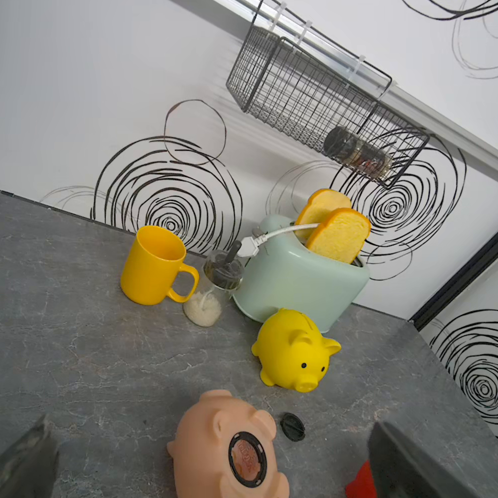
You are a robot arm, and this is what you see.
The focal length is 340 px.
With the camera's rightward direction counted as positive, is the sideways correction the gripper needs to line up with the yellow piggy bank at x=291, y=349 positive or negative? positive
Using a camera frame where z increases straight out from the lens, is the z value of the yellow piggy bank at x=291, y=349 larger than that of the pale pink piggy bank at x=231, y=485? yes
